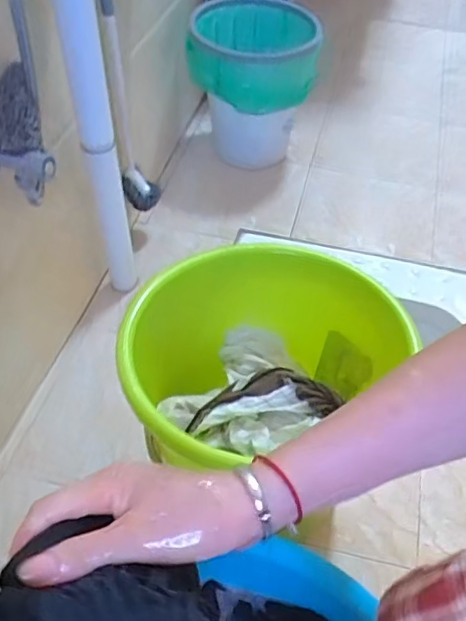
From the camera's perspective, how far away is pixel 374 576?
2.302 feet

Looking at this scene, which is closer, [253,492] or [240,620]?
[253,492]

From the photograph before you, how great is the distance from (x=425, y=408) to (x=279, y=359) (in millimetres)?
445

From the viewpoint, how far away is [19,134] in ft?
2.183

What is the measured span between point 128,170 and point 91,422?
0.474 meters

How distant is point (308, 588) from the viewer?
1.827 ft

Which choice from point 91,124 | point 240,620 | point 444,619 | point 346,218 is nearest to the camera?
point 444,619

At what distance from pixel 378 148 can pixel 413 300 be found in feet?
1.551

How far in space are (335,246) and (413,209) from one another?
0.224m

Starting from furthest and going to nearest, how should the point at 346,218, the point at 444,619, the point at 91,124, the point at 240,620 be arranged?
the point at 346,218 > the point at 91,124 > the point at 240,620 > the point at 444,619

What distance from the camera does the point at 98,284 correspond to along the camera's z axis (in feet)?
3.526

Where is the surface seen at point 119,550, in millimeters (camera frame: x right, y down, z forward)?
(-58, 123, 275)

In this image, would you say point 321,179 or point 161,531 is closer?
point 161,531

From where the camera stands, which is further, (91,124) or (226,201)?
(226,201)

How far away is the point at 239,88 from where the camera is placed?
45.49 inches

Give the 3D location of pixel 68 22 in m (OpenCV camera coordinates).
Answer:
(-0.194, -0.339, 0.717)

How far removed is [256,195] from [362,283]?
63.3 cm

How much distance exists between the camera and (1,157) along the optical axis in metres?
0.673

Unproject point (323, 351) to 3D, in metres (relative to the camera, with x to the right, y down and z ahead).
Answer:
(0.125, 0.056, 0.749)

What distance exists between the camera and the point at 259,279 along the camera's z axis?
71.2cm

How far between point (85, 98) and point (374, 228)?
0.642m

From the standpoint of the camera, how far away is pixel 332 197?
1.273 meters

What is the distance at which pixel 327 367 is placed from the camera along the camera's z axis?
753 millimetres
